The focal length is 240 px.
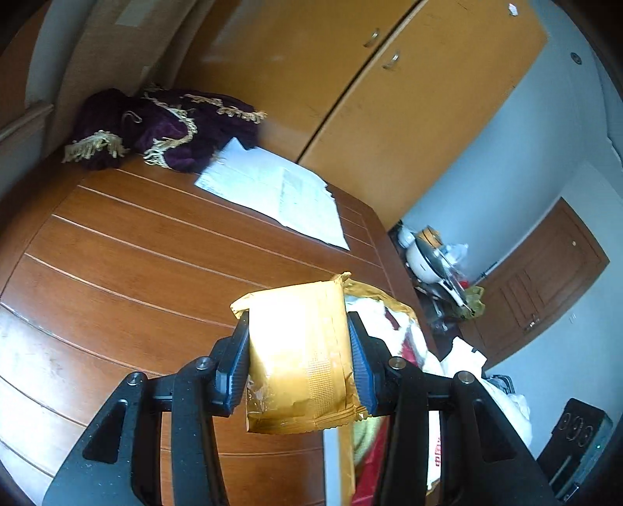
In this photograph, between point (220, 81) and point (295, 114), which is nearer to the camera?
point (220, 81)

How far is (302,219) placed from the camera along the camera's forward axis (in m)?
0.44

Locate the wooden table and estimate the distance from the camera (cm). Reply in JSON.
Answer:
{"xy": [136, 253], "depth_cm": 21.4}

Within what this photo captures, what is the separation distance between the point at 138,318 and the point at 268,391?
0.16m

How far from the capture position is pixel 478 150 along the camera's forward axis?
3.832 ft

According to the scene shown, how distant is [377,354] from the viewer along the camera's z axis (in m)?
0.08

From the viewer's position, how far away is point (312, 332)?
10.0cm

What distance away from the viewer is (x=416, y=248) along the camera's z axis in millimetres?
1148

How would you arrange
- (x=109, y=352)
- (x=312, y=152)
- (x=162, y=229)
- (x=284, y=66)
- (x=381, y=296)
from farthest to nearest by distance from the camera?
(x=312, y=152), (x=284, y=66), (x=381, y=296), (x=162, y=229), (x=109, y=352)

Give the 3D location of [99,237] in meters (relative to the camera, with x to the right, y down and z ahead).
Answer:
(-0.219, -0.019, 0.194)

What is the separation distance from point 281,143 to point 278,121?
64mm

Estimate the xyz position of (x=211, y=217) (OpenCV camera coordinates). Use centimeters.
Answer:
(-12.2, -5.2, 31.6)

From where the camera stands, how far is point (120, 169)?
268 millimetres

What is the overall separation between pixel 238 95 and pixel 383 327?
56.7cm

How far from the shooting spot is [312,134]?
0.57 meters

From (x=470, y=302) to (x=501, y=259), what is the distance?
1.12 m

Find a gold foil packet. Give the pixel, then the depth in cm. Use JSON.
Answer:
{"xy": [300, 350], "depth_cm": 9.6}

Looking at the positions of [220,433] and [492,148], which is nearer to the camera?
[220,433]

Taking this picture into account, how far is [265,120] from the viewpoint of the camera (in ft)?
1.75
